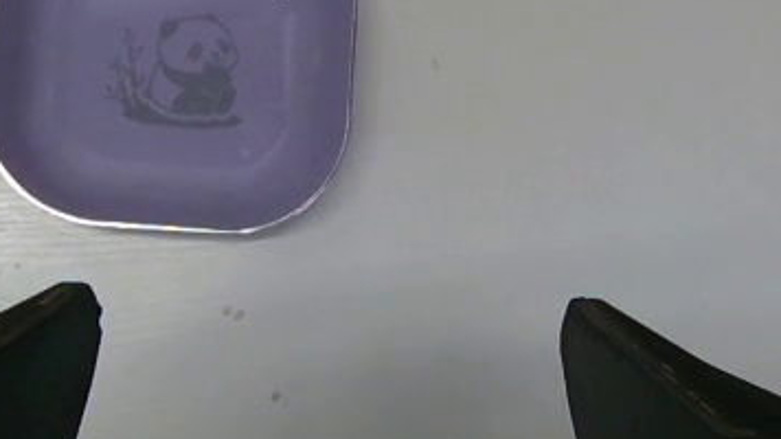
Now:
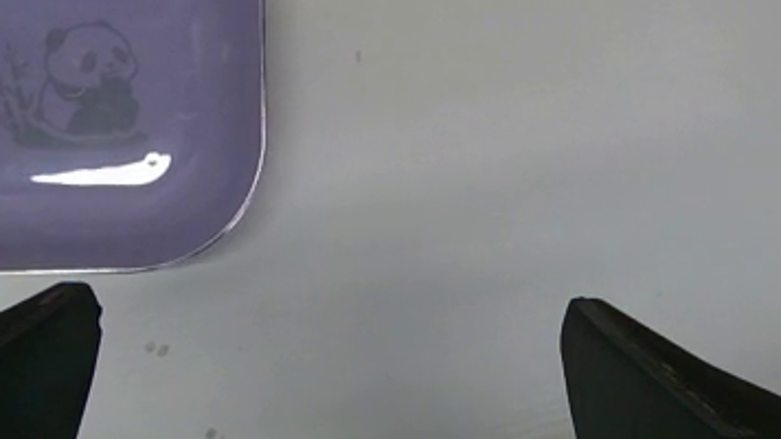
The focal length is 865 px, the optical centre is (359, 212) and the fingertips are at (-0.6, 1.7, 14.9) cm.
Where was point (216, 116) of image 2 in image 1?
[303, 106]
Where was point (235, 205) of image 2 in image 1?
[314, 185]
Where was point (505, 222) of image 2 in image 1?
[556, 222]
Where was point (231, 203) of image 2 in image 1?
[310, 183]
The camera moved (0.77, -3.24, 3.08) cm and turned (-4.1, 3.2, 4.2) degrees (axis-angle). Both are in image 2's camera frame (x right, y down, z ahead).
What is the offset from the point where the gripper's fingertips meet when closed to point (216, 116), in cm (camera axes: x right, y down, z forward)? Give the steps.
In image 1: (303, 106)
Lens distortion: small
Without the rotation = (303, 106) rotated by (4.1, -3.2, -4.2) degrees = (243, 48)
Parallax in y = 48 - 116 = -68 px
Pixels from centre = 48 - 212 = -164 px
Depth = (focal length * move down - pixels from centre * move ahead) / parallax = (865 * (-3.24) - (-164) * 3.08) / (-68) = (-2802.6 - (-505.12)) / (-68) = -2297.48 / (-68) = 33.8 cm
Right of the camera = (x - centre x) * depth / focal length = (216 - 359) * 33.8 / 865 = -5.6 cm
Down from the camera = (y - centre y) * depth / focal length = (116 - 212) * 33.8 / 865 = -3.8 cm
From the fingertips = (right, down, depth) - fingertips = (-5.6, -3.8, 33.8) - (-0.6, 1.7, 14.9) = (-5.0, -5.5, 18.9) cm
Between the fingers? no
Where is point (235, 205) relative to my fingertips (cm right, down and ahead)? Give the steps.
In image 1: (314, 185)
Lens distortion: small
Without the rotation = (314, 185) rotated by (4.1, -3.2, -4.2) degrees = (261, 128)
Parallax in y = 128 - 205 = -77 px
Pixels from centre = 128 - 212 = -84 px
Depth = (focal length * move down - pixels from centre * move ahead) / parallax = (865 * (-3.24) - (-84) * 3.08) / (-77) = (-2802.6 - (-258.72)) / (-77) = -2543.88 / (-77) = 33.0 cm
Right of the camera = (x - centre x) * depth / focal length = (235 - 359) * 33.0 / 865 = -4.7 cm
Down from the camera = (y - centre y) * depth / focal length = (205 - 212) * 33.0 / 865 = -0.3 cm
From the fingertips = (right, down, depth) - fingertips = (-4.7, -0.3, 33.0) - (-0.6, 1.7, 14.9) = (-4.1, -2.0, 18.1) cm
Between the fingers? no
